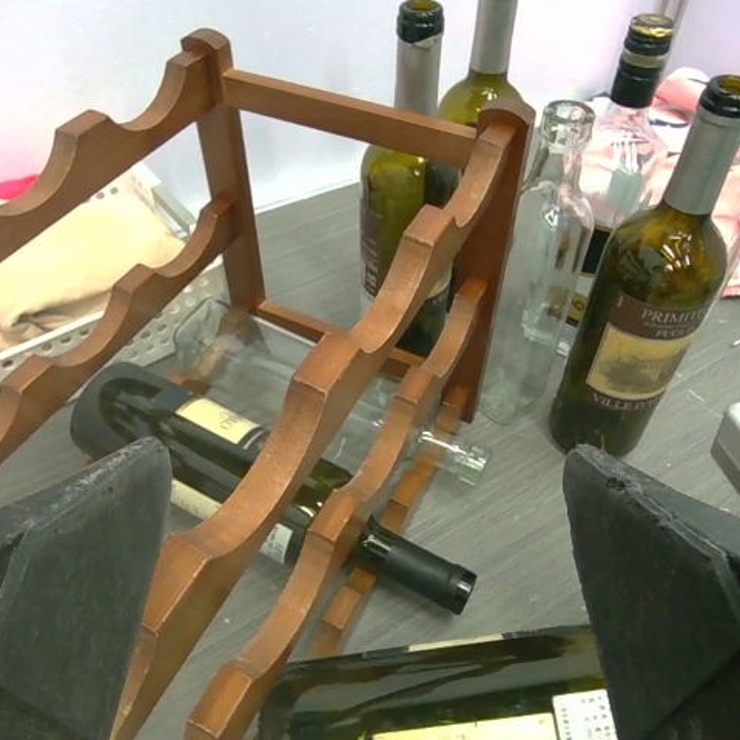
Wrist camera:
Is there more horizontal room between the olive-green wine bottle near (660, 276) and the left edge of the photo than between it and the right edge?
Yes.

From the camera's view, which way would the olive-green wine bottle near (660, 276) have to be slid to move it away from the gripper, left or right?
Right.

Should a rope on the labelled bottle near (555, 219) be pulled rightwards to centre it in the frame?
No.

